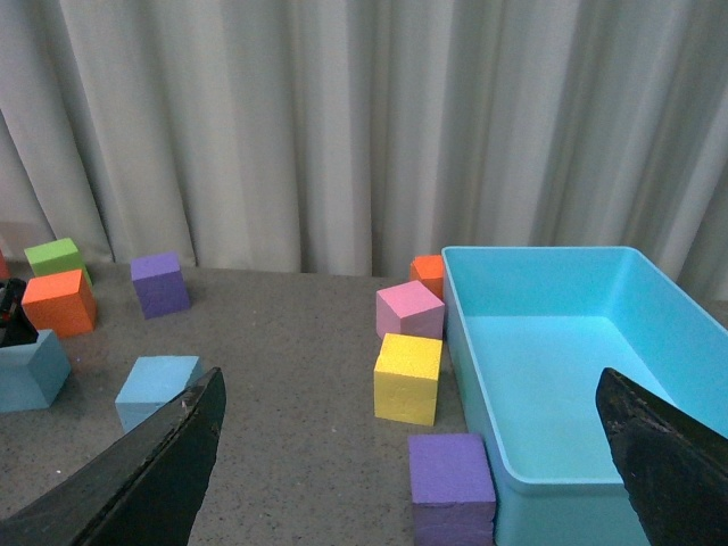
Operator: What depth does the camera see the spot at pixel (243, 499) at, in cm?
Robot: The depth is 38.0 cm.
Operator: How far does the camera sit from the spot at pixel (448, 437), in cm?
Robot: 35.8 cm, roughly.
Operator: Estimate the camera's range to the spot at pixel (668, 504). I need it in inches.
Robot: Somewhere near 3.1 in.
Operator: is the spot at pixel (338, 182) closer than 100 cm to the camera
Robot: Yes.
